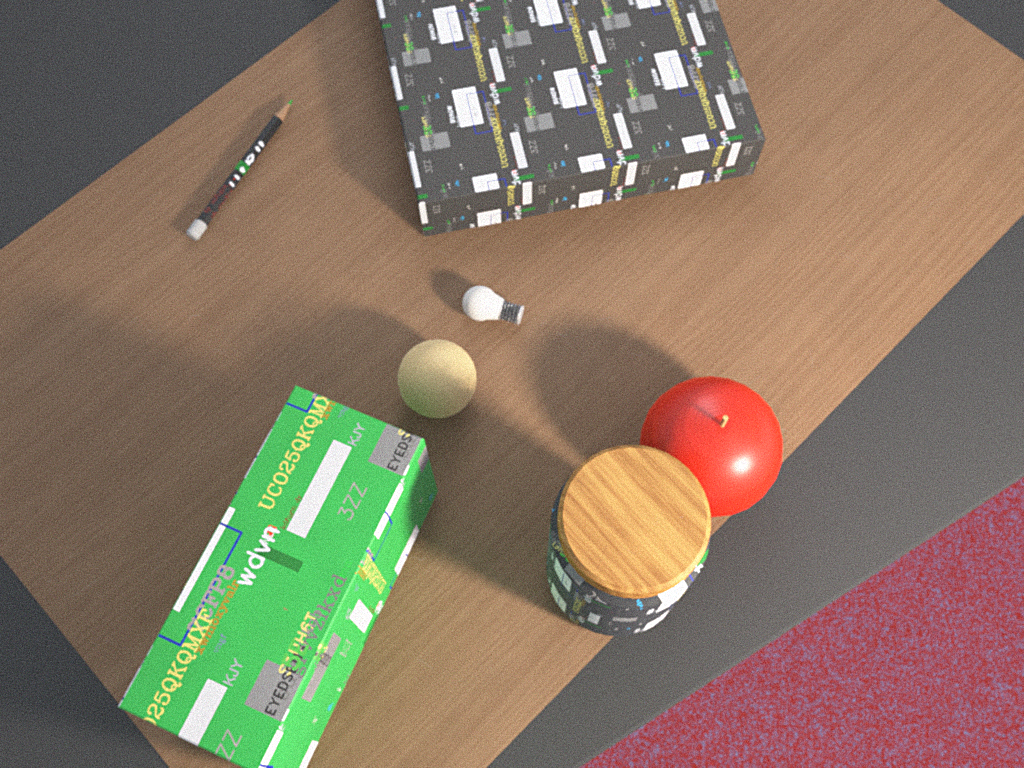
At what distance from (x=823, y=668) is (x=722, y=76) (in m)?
1.007

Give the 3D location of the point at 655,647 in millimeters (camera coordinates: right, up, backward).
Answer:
(74, -135, -532)

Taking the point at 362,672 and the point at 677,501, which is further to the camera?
the point at 362,672

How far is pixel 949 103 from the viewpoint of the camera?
655 mm

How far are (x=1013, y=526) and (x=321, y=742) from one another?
1.246 m

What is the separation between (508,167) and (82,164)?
0.270 meters

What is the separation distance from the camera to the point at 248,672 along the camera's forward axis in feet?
1.447

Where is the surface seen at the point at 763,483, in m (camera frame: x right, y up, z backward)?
(0.124, -0.049, -0.513)

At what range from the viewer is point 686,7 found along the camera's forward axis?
25.11 inches

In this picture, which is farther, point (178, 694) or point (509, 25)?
point (509, 25)

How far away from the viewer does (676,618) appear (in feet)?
1.763

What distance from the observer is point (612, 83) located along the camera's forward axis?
61.7 centimetres

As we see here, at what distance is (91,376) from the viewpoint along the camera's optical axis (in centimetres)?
59.0

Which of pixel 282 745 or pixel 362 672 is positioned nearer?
pixel 282 745

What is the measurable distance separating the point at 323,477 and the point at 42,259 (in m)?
0.270

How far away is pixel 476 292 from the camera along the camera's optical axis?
0.586 meters

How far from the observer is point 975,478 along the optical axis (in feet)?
1.851
